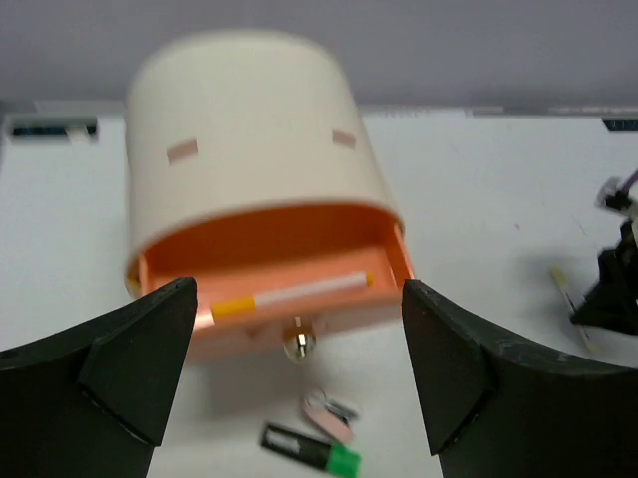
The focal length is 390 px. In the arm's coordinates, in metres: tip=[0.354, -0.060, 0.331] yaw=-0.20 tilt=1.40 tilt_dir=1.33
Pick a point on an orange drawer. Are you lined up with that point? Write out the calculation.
Orange drawer: at (269, 249)
Where the gripper would land if lowered straight down: (257, 398)
Error right in the picture ≈ -0.005 m, ignoring height (the point only appears right of the landing spot because of the viewpoint)
Error up in the picture ≈ 0.088 m
Picture right, in the arm's axes = (cos(yaw), sin(yaw)) = (cos(-0.20), sin(-0.20)) = (0.980, -0.199)
Picture up, in the arm's axes = (-sin(yaw), cos(yaw)) = (0.199, 0.980)
Move = error right × picture right + error up × picture up = -0.005 × (0.980, -0.199) + 0.088 × (0.199, 0.980) = (0.013, 0.087) m
Goal = tip + move = (0.354, -0.060) + (0.013, 0.087) = (0.367, 0.027) m
Length of the move = √(0.013² + 0.087²) = 0.088 m
Lined up (within 0.02 m)? 0.088 ≥ 0.02, so no
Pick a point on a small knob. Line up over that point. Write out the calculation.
Small knob: at (297, 345)
Where the gripper would land if lowered straight down: (257, 398)
Error right in the picture ≈ 0.015 m
Error up in the picture ≈ 0.006 m
Picture right, in the arm's axes = (cos(yaw), sin(yaw)) = (cos(-0.20), sin(-0.20)) = (0.980, -0.199)
Picture up, in the arm's axes = (-sin(yaw), cos(yaw)) = (0.199, 0.980)
Move = error right × picture right + error up × picture up = 0.015 × (0.980, -0.199) + 0.006 × (0.199, 0.980) = (0.016, 0.003) m
Goal = tip + move = (0.354, -0.060) + (0.016, 0.003) = (0.370, -0.057) m
Length of the move = √(0.016² + 0.003²) = 0.016 m
Lined up already (within 0.02 m)? 0.016 < 0.02, so yes
